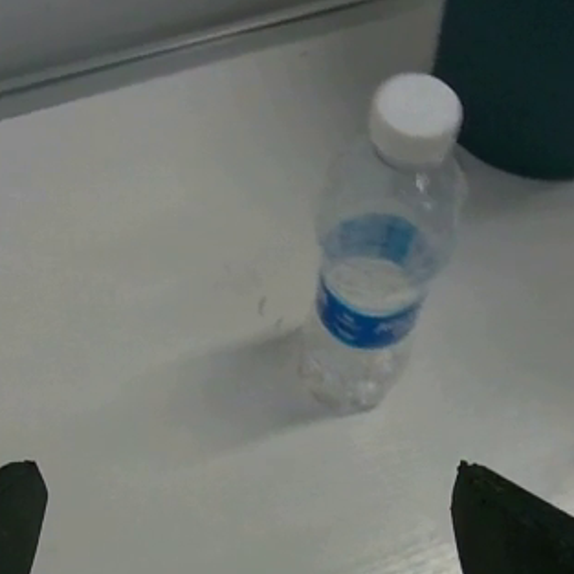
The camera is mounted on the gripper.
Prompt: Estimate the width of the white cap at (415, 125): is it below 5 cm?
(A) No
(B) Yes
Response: (B)

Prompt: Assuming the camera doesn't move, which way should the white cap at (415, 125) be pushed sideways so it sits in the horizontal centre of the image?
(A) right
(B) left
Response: (B)

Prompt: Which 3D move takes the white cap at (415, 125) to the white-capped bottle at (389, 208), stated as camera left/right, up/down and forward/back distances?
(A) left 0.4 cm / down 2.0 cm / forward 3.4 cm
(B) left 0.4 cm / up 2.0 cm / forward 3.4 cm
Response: (A)

